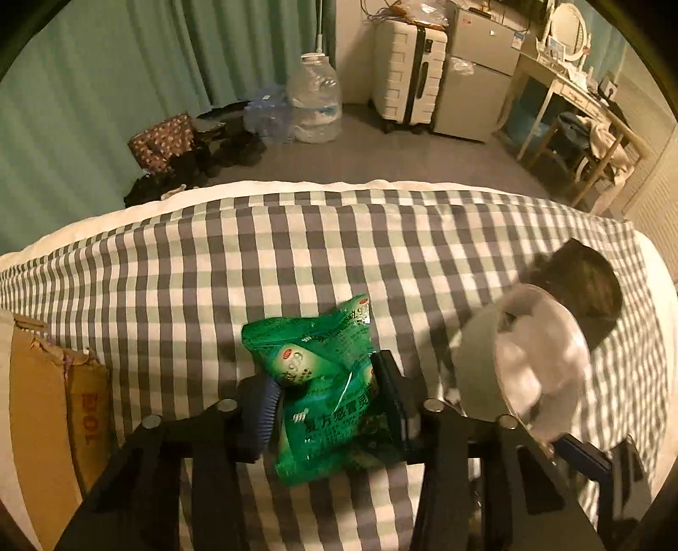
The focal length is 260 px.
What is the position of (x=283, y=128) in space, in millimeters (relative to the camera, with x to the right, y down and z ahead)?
(-217, -776, 1067)

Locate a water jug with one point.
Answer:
(315, 105)

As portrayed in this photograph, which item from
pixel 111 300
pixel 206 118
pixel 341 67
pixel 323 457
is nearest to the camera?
pixel 323 457

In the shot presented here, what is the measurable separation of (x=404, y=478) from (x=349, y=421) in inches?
1.98

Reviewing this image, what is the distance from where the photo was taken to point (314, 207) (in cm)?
14.7

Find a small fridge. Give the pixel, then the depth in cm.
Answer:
(479, 98), 90.9 cm

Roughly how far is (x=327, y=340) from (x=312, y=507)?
8.3 cm

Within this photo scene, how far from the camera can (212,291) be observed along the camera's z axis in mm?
130

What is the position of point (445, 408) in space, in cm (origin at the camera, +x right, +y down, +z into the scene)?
(3.8, 3.9, 7.4)

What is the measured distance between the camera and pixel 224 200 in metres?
0.15

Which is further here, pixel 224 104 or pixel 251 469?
pixel 224 104

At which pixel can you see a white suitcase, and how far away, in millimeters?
[406,71], 851 millimeters

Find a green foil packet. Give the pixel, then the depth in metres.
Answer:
(323, 381), 0.095 metres

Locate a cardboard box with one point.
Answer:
(43,423)

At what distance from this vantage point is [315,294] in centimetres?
13.3

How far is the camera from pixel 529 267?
0.14 metres

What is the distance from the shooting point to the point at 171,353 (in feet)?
0.39

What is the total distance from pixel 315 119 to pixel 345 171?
0.30m

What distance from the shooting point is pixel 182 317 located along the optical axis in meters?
0.13

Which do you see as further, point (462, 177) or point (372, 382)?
point (462, 177)

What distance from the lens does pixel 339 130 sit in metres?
1.14

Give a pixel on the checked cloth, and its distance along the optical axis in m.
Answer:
(211, 272), 0.133 m

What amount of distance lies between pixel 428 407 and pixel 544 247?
0.513ft
